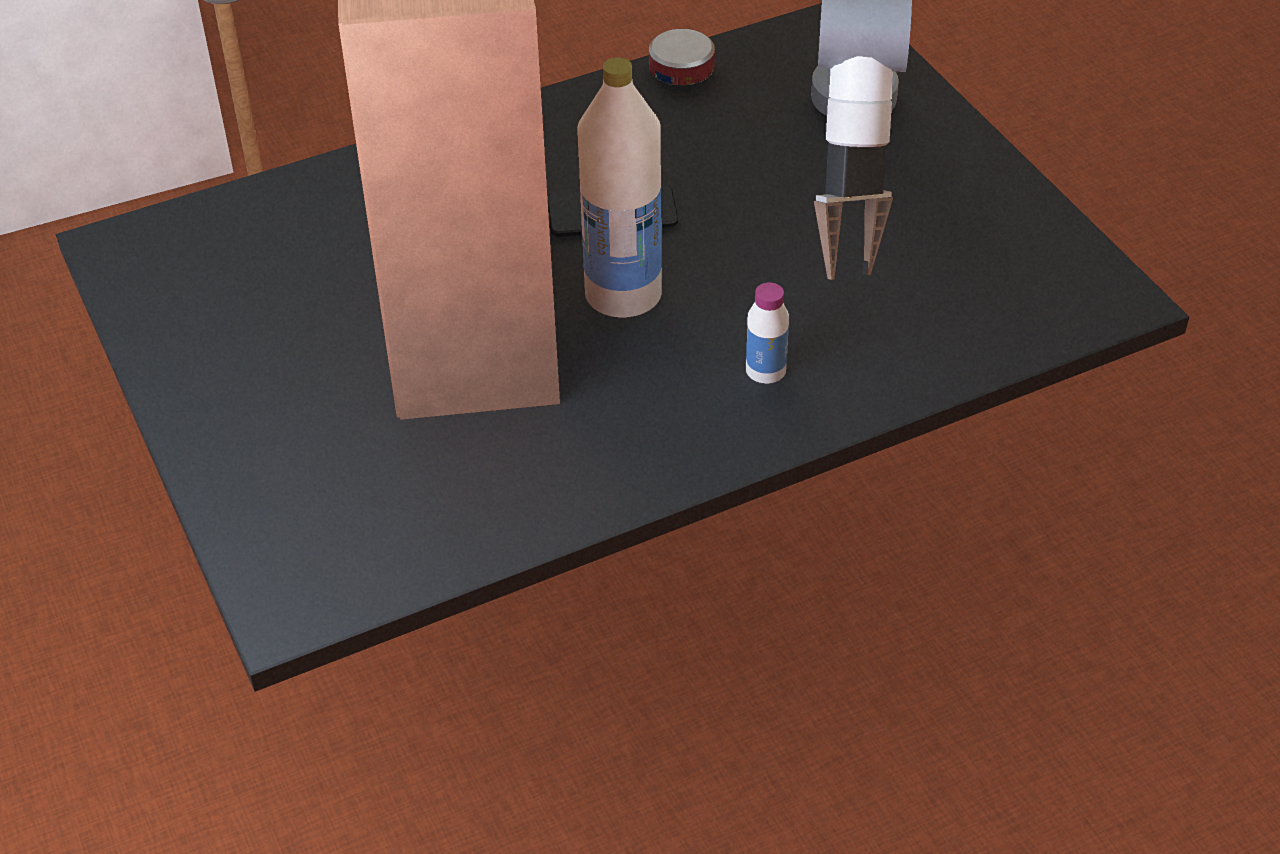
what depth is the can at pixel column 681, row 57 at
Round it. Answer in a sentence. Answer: The depth of the can at pixel column 681, row 57 is 248 cm.
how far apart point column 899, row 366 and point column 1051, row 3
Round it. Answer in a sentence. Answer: The distance of point column 899, row 366 from point column 1051, row 3 is about 208 cm.
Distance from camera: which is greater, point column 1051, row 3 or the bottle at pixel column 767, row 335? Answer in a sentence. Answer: Between the bottle at pixel column 767, row 335 and point column 1051, row 3, the one that lies farther from the camera is point column 1051, row 3.
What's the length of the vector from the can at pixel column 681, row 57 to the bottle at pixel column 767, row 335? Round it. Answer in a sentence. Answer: The distance from the can at pixel column 681, row 57 to the bottle at pixel column 767, row 335 is 56 cm.
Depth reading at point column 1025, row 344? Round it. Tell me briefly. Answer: The depth of point column 1025, row 344 is 216 cm.
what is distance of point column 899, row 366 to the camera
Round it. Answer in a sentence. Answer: The range from the camera to point column 899, row 366 is 213 cm.
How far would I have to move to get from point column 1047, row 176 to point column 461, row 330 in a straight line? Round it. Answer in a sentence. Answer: The distance of point column 1047, row 176 from point column 461, row 330 is about 187 cm.
